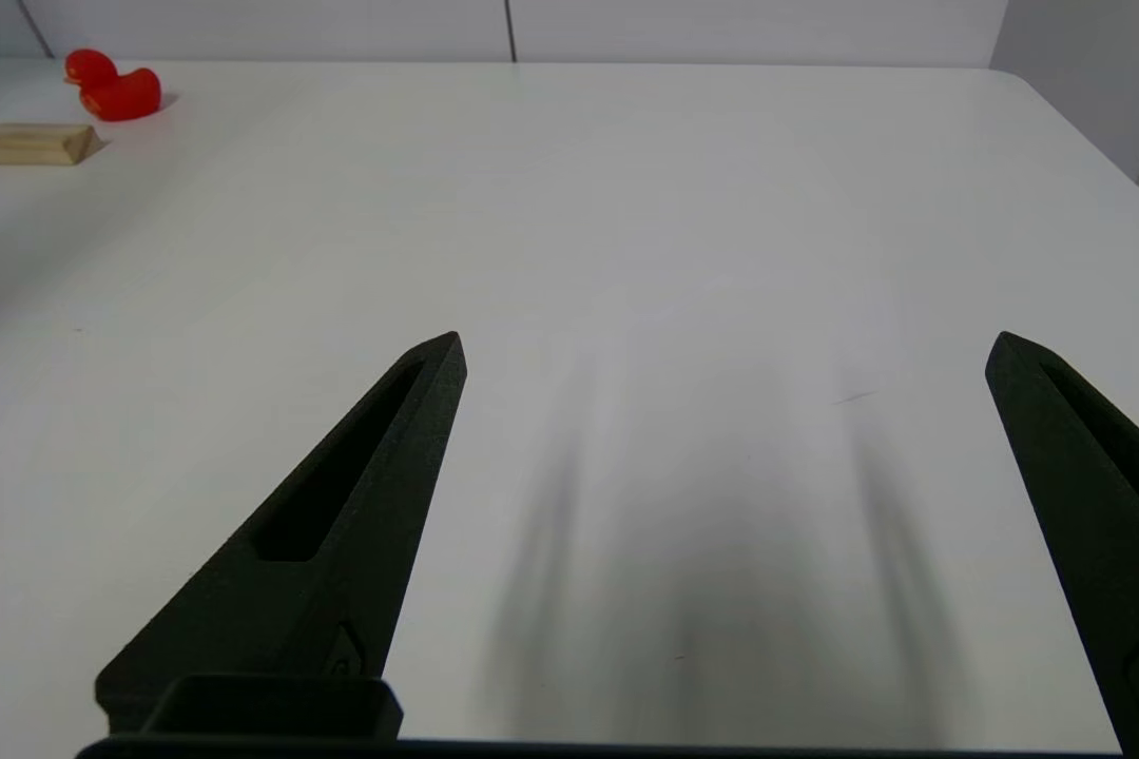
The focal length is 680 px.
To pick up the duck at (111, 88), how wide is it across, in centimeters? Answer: 4 centimeters.
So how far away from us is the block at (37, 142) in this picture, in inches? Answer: 16 inches.
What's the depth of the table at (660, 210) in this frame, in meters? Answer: 0.39 meters.
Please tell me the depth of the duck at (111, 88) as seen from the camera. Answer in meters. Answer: 0.45 meters.
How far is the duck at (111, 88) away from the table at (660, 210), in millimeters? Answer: 378 millimeters.
